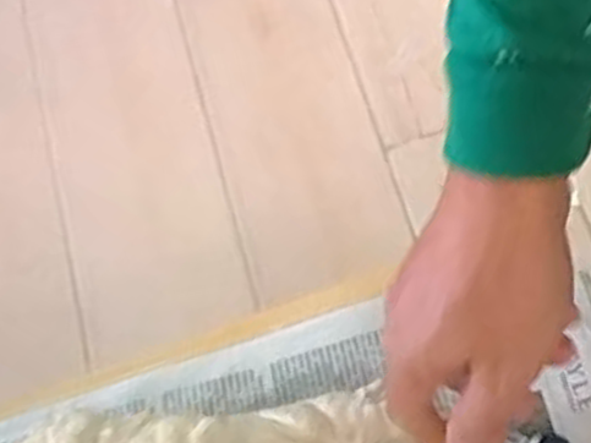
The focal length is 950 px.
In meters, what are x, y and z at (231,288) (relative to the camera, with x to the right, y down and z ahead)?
(-0.072, 0.084, 1.237)

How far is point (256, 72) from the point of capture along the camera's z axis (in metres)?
1.320

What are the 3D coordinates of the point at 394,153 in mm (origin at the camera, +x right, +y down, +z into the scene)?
(127, -86, 1227)

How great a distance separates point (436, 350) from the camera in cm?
37.4

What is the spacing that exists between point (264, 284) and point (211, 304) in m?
0.081

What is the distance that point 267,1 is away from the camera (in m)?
1.371

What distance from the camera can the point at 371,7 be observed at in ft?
4.297

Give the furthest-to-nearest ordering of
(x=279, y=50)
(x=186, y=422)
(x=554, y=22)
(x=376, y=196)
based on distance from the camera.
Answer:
1. (x=279, y=50)
2. (x=376, y=196)
3. (x=186, y=422)
4. (x=554, y=22)

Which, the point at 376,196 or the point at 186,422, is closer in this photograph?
the point at 186,422

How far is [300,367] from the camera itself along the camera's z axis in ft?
1.725

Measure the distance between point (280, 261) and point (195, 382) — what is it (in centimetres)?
65.3

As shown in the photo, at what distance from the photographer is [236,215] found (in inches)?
48.51

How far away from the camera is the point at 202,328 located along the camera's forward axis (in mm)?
1222

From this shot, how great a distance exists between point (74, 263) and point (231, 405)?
796 mm

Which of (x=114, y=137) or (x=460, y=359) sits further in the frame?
(x=114, y=137)

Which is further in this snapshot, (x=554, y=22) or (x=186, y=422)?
(x=186, y=422)

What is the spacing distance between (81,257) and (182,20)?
358mm

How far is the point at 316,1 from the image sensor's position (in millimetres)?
1339

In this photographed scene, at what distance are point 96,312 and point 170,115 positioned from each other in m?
0.283

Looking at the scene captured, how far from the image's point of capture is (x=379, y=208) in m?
1.197

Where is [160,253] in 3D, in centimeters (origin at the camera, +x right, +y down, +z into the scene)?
(-16.1, 4.3, 128.7)

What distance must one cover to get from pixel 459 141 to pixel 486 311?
0.065 m

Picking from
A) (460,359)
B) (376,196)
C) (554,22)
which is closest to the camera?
(554,22)
